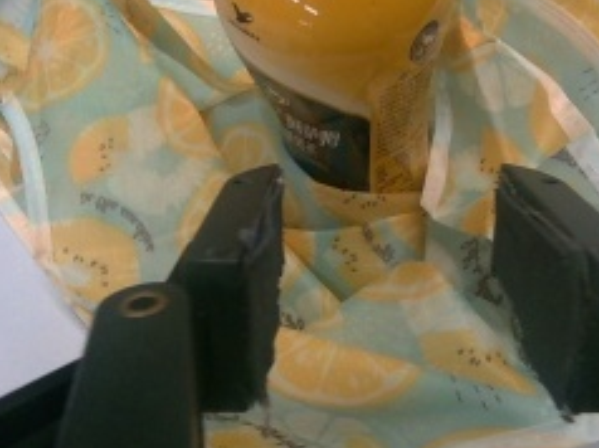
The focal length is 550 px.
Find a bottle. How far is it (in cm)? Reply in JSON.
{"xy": [338, 16], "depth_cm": 12.1}
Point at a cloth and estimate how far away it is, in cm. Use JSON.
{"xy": [127, 167], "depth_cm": 21.1}
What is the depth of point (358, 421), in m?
0.16
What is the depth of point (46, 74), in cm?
22.2
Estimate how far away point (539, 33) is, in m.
0.20
